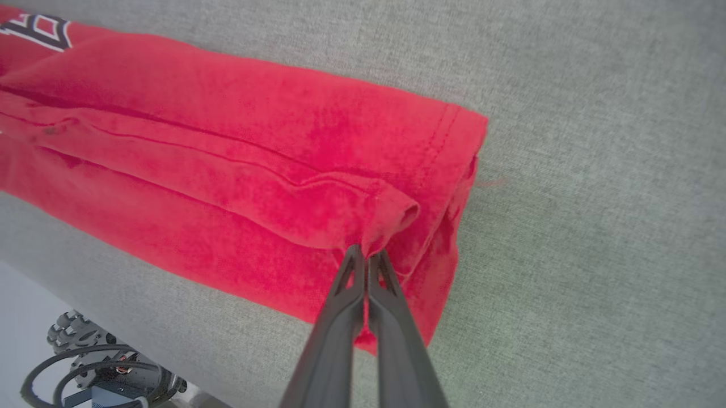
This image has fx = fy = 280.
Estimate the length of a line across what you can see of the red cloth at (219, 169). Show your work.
Actual size ≈ 12.2 cm
Endpoints: (196, 281), (244, 58)
Size in pixels = √((244 - 196)² + (281 - 58)²) = 228 px
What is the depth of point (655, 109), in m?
0.114
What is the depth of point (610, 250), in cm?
11.7
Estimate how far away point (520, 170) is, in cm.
12.4
